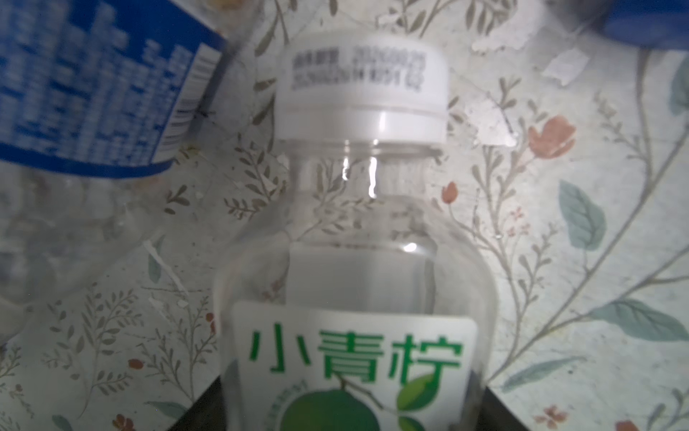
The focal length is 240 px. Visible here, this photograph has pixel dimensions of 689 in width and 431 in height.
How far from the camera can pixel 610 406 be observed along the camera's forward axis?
9.0 cm

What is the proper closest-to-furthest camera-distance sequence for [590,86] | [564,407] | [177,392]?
1. [590,86]
2. [564,407]
3. [177,392]

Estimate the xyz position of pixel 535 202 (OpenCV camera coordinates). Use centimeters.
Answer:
(6.3, -0.4, 8.0)

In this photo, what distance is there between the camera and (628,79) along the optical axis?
6.9 cm

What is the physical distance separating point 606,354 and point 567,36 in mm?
101

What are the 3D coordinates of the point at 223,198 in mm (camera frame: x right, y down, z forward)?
(-49, -6, 98)

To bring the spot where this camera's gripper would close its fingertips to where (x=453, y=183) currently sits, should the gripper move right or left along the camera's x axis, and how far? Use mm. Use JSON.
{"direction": "right", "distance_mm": 37}

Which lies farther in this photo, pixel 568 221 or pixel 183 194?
pixel 183 194

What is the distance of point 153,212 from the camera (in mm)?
105

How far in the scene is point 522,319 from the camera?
8.9 centimetres

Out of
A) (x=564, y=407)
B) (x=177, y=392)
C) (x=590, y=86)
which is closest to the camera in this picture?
(x=590, y=86)

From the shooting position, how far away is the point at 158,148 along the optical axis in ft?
0.215

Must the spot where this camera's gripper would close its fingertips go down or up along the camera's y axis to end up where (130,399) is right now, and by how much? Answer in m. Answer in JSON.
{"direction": "down", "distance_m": 0.047}

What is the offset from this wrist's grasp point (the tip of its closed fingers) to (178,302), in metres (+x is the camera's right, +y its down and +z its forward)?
(-0.079, -0.011, 0.019)

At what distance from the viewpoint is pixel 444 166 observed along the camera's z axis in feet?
0.270

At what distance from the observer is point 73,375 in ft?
0.457

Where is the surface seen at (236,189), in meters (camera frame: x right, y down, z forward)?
(-0.043, -0.009, 0.096)

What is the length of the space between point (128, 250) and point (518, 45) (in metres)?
0.166

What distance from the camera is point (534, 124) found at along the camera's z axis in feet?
0.247

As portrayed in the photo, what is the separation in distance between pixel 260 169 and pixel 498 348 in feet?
0.367

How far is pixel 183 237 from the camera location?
105 millimetres

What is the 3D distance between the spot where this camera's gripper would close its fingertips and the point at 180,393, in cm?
10.0

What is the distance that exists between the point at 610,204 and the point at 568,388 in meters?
0.066

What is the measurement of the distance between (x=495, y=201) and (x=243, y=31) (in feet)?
0.332

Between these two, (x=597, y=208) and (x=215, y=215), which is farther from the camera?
(x=215, y=215)

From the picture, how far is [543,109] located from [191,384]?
0.186m
